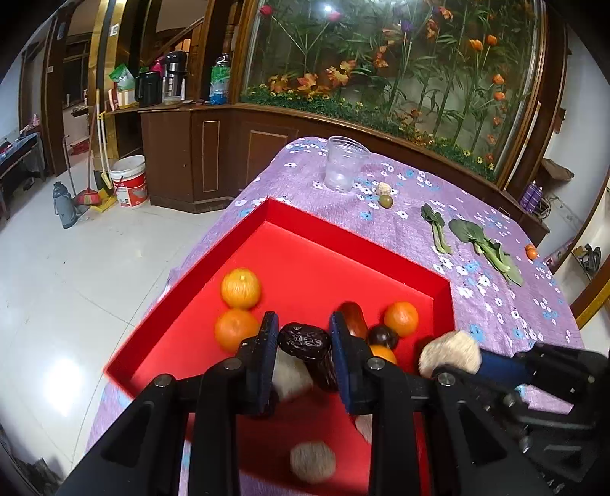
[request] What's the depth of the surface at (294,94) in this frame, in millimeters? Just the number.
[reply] 1083
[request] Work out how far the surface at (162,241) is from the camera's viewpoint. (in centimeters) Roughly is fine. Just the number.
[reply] 125
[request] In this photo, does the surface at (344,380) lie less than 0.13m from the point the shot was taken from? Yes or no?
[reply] yes
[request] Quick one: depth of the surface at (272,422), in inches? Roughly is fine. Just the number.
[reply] 5
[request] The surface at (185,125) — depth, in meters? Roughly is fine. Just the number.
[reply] 1.06
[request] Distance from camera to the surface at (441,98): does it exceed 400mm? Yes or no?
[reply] yes
